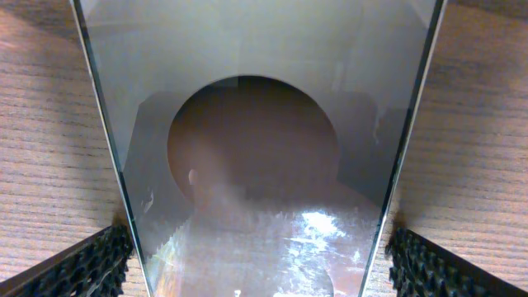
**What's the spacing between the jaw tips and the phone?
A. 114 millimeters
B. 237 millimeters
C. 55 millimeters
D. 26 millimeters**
C. 55 millimeters

